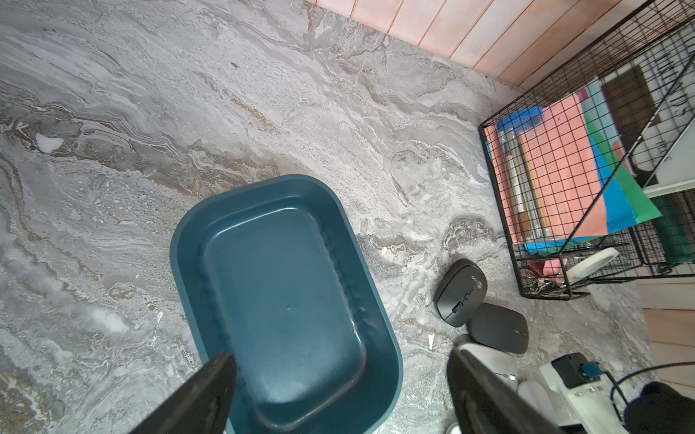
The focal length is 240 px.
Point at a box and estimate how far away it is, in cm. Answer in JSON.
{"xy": [282, 293], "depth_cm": 28.3}
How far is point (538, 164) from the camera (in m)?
0.42
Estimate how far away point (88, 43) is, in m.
0.28
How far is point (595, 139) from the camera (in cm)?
35.9
